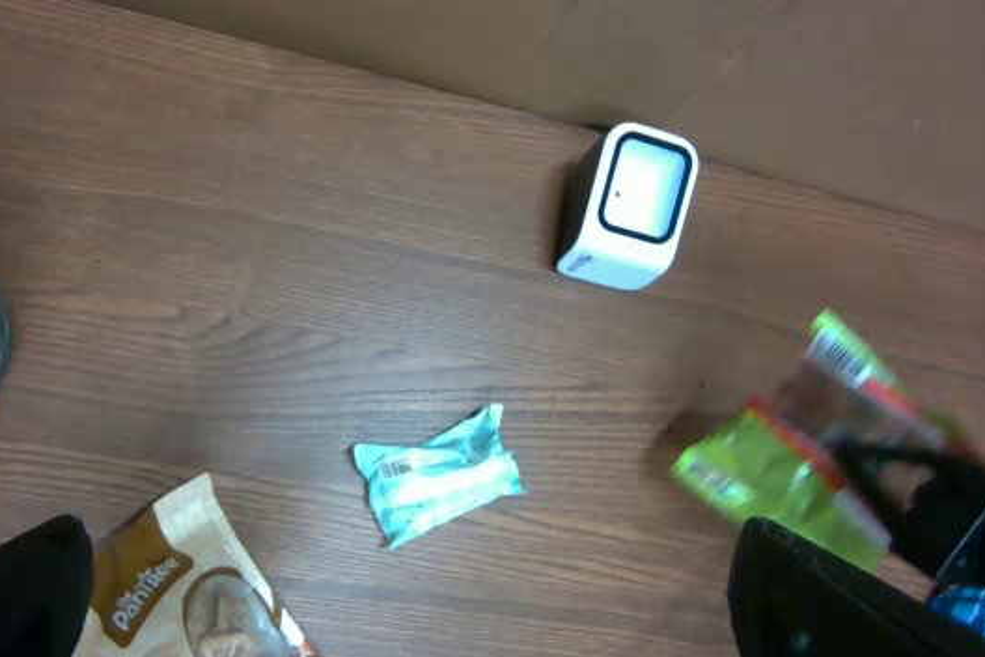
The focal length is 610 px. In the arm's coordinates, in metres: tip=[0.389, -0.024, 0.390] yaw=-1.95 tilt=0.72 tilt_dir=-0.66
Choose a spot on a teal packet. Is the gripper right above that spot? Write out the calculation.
Teal packet: pixel (433, 478)
Going straight down, the gripper lands at: (280, 492)
Gap right in the image ≈ 0.121 m
Gap up in the image ≈ 0.013 m
Image right, in the arm's axes = (cos(yaw), sin(yaw)) = (cos(-1.95), sin(-1.95)) = (-0.370, -0.929)
Image up, in the arm's axes = (-sin(yaw), cos(yaw)) = (0.929, -0.370)
Move = gap right × image right + gap up × image up = 0.121 × (-0.370, -0.929) + 0.013 × (0.929, -0.370) = (-0.033, -0.117) m
Goal = tip + move = (0.389, -0.024) + (-0.033, -0.117) = (0.356, -0.141) m
Length of the move = √((-0.033)² + (-0.117)²) = 0.122 m
Lined up (within 0.02 m)? 0.122 ≥ 0.02, so no
